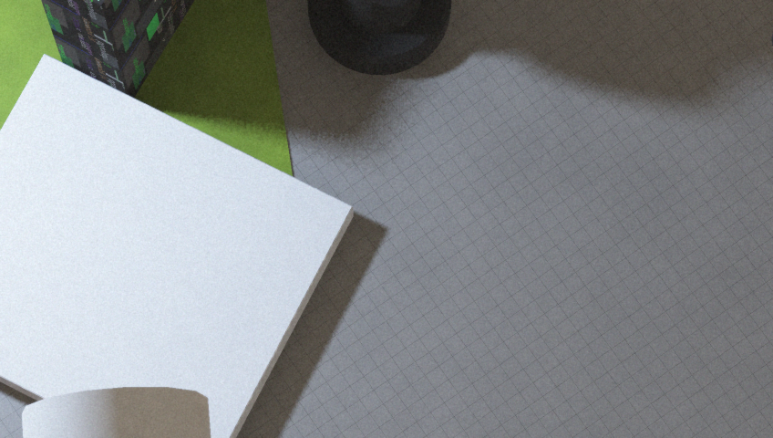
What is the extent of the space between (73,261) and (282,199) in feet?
0.510

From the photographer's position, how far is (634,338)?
1.913 m

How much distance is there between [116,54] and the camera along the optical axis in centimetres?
183.7

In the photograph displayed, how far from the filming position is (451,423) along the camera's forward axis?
1.896 m

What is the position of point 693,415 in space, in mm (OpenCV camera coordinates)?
(220, 141, 1899)

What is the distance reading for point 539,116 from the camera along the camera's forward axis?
195.5cm

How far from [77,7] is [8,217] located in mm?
197

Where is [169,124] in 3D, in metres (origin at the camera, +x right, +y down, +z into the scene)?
(-0.157, -0.068, 1.915)

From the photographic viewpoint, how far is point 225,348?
187.4 cm

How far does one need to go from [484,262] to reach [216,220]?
0.648ft

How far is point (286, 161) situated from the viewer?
1941 millimetres

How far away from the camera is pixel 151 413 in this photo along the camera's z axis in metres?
1.252

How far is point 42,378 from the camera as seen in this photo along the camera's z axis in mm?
1867

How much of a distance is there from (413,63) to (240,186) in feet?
0.530

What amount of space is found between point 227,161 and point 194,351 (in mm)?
142

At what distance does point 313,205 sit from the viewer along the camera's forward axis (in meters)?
1.901

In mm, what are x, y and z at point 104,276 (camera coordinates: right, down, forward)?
(-201, 41, 1886)

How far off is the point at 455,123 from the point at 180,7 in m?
0.219
